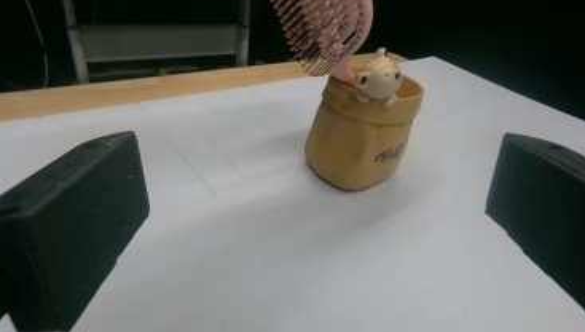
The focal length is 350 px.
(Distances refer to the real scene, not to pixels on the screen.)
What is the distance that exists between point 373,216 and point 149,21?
5.145 ft

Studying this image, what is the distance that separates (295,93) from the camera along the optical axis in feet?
1.345

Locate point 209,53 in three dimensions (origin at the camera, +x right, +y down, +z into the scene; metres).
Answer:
(-0.411, -0.557, 1.714)

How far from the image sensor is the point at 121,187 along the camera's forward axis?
0.074m

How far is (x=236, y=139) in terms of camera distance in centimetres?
30.9

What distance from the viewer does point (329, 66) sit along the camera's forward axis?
221 mm

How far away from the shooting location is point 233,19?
169.9 cm

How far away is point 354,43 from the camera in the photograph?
20.4 cm

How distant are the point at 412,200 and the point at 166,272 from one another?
0.613 feet

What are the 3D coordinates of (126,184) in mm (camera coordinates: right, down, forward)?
(-36, 4, 76)

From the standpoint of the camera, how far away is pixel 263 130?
0.330 m

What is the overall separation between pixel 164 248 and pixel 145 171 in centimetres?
7.7

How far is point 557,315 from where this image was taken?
0.662ft

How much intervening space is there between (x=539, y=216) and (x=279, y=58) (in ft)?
8.009

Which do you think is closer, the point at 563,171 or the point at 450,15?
the point at 563,171

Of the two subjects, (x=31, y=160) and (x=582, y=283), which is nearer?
(x=582, y=283)

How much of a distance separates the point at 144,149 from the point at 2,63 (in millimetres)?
1429

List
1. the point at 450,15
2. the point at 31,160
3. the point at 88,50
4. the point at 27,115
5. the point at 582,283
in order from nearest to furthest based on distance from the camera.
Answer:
1. the point at 582,283
2. the point at 31,160
3. the point at 27,115
4. the point at 450,15
5. the point at 88,50

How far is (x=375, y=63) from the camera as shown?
21.8 cm

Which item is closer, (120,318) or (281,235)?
(120,318)

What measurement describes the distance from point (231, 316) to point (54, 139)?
20.5cm

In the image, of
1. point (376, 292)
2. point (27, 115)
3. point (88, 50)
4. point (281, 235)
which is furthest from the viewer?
point (88, 50)

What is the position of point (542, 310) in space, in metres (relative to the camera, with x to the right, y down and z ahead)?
(0.151, 0.087, 0.203)
